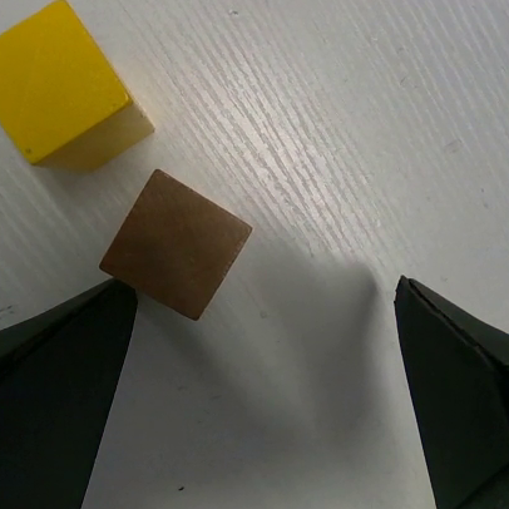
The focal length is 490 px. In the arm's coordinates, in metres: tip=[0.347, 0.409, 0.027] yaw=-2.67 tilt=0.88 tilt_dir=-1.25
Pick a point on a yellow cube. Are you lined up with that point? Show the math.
Yellow cube: pixel (54, 84)
Where the gripper would land if lowered straight down: (260, 286)
Gap right in the picture ≈ -0.049 m
Gap up in the picture ≈ 0.047 m
Picture right, in the arm's axes = (cos(yaw), sin(yaw)) = (cos(-2.67), sin(-2.67)) = (-0.891, -0.454)
Picture up, in the arm's axes = (-sin(yaw), cos(yaw)) = (0.454, -0.891)
Move = gap right · picture right + gap up · picture up = -0.049 · (-0.891, -0.454) + 0.047 · (0.454, -0.891) = (0.065, -0.020) m
Goal = tip + move = (0.347, 0.409) + (0.065, -0.020) = (0.412, 0.389) m
Length of the move = √(0.065² + (-0.020)²) = 0.068 m
Lined up (within 0.02 m)? 0.068 ≥ 0.02, so no
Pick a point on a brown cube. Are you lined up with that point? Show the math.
Brown cube: pixel (176, 243)
Where the gripper would land if lowered straight down: (260, 286)
Gap right in the picture ≈ -0.025 m
Gap up in the picture ≈ 0.015 m
Picture right, in the arm's axes = (cos(yaw), sin(yaw)) = (cos(-2.67), sin(-2.67)) = (-0.891, -0.454)
Picture up, in the arm's axes = (-sin(yaw), cos(yaw)) = (0.454, -0.891)
Move = gap right · picture right + gap up · picture up = -0.025 · (-0.891, -0.454) + 0.015 · (0.454, -0.891) = (0.029, -0.002) m
Goal = tip + move = (0.347, 0.409) + (0.029, -0.002) = (0.376, 0.407) m
Length of the move = √(0.029² + (-0.002)²) = 0.029 m
Lined up (within 0.02 m)? 0.029 ≥ 0.02, so no
